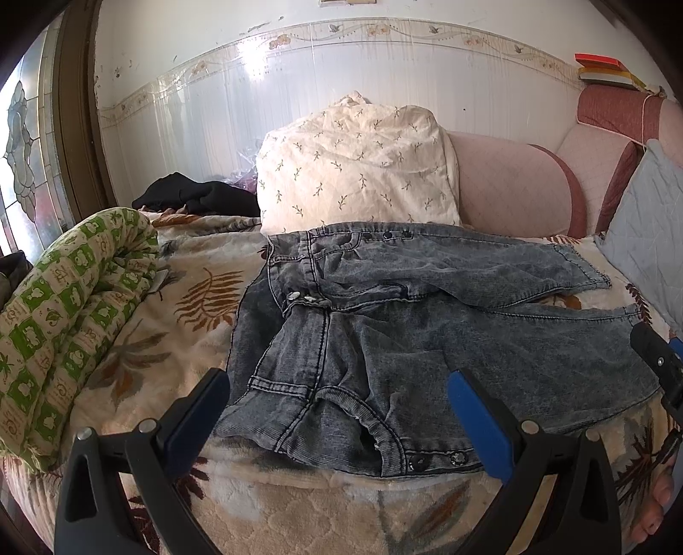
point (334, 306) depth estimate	0.296 m
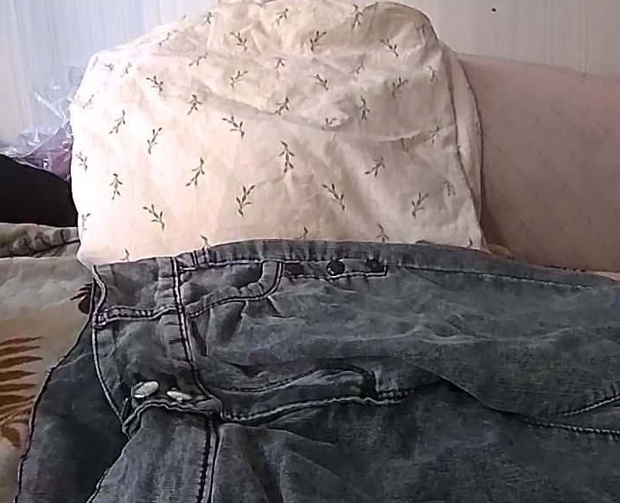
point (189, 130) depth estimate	0.452 m
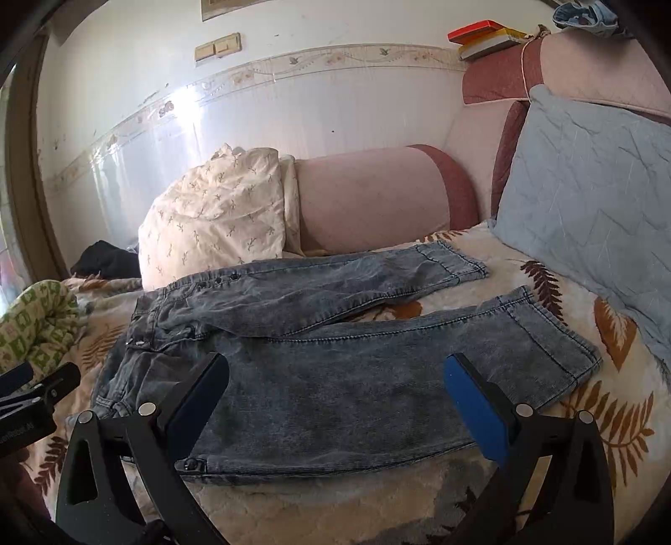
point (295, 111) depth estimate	0.668 m
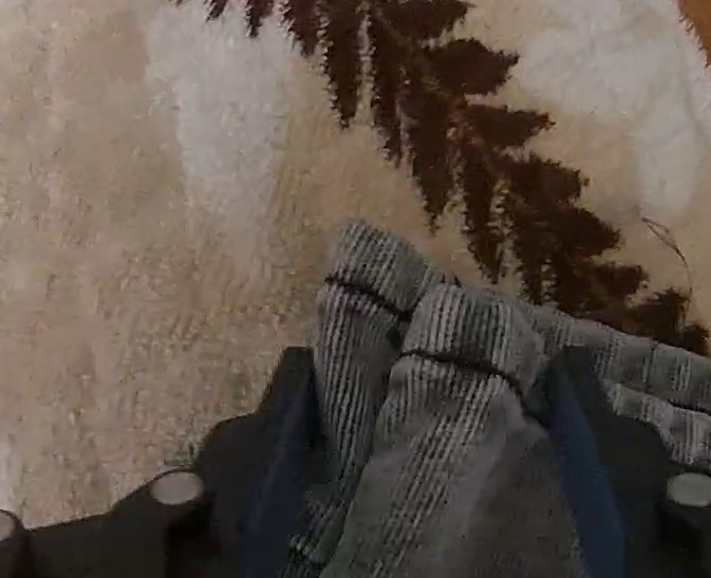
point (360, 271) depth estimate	0.118 m
